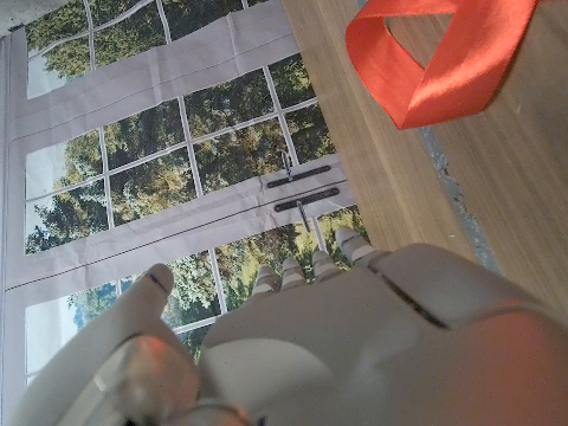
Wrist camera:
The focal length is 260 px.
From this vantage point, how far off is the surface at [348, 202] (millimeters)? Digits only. 505
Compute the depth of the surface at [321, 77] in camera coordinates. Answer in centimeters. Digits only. 48.7
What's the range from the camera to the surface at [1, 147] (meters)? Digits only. 0.577
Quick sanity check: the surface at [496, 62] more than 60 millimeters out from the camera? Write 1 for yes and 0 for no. 1
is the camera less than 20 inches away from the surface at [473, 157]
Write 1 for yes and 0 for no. 1
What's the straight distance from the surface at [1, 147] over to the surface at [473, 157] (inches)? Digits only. 36.1
